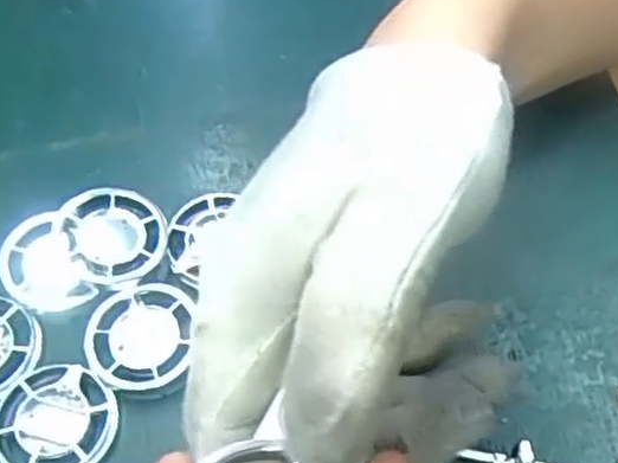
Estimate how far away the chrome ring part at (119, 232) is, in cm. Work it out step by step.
Edges: (60, 227), (166, 227)
Actual span ~ 3.8 cm
Span in the image = 166 - 60 = 106 px
Focal length ~ 800 px
Distance from the camera = focal length * actual span / span in the image = 800 * 3.8 / 106 = 28.7 cm
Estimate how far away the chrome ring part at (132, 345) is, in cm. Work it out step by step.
Edges: (138, 285), (138, 394)
Actual span ~ 3.7 cm
Span in the image = 394 - 285 = 109 px
Distance from the camera = focal length * actual span / span in the image = 800 * 3.7 / 109 = 27.2 cm
